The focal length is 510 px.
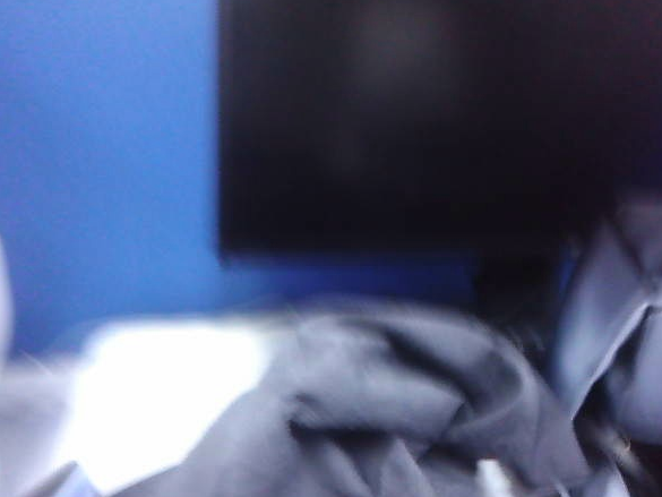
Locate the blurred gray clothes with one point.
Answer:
(390, 437)

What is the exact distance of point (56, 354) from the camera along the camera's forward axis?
1.718 feet

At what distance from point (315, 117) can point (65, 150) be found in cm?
24.8

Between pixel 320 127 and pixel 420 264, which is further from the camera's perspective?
pixel 420 264

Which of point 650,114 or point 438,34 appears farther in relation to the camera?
point 650,114

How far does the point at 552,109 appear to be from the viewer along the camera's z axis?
395 millimetres

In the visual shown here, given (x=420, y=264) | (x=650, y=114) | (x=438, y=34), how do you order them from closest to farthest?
(x=438, y=34), (x=650, y=114), (x=420, y=264)

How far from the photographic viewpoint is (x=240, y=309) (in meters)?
0.55

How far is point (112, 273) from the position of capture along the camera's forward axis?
512mm

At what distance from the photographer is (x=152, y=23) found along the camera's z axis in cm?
43.9

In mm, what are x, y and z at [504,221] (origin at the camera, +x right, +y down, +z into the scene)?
(146, -23, 433)

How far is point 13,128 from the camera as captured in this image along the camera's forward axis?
442 mm

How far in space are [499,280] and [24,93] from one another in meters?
0.44

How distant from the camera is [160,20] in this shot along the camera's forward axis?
44.0 cm

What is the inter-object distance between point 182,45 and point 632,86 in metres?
0.37

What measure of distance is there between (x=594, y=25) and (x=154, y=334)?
1.484 feet

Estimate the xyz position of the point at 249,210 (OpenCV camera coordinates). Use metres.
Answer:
(-0.058, -0.028, 0.368)

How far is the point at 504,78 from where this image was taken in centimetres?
37.3
